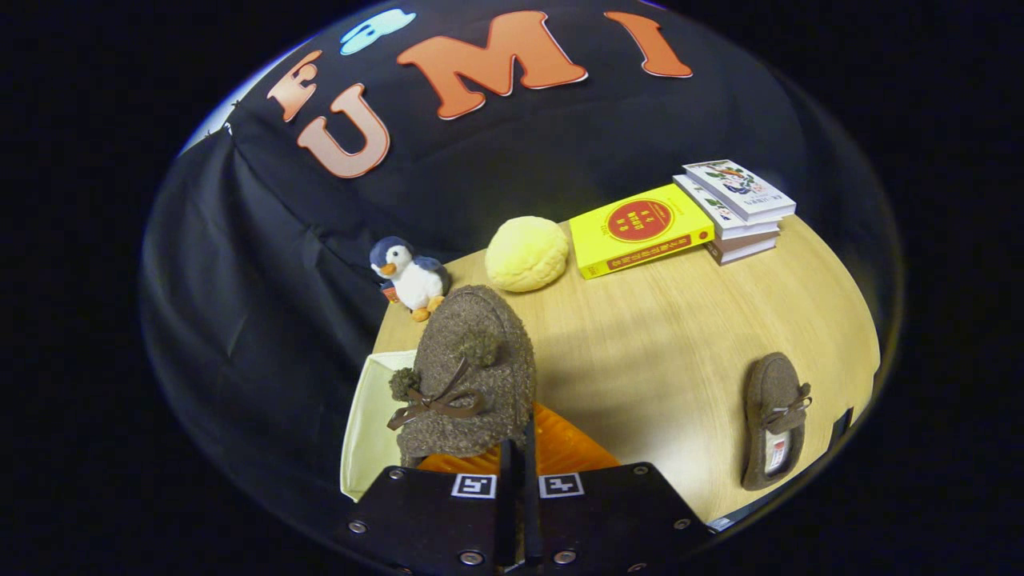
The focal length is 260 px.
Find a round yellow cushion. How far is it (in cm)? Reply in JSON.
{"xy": [528, 250], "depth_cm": 46.3}
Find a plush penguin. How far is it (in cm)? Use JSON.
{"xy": [418, 274], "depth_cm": 56.8}
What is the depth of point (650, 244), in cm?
41.2
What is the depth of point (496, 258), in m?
0.486
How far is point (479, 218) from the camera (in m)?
0.722
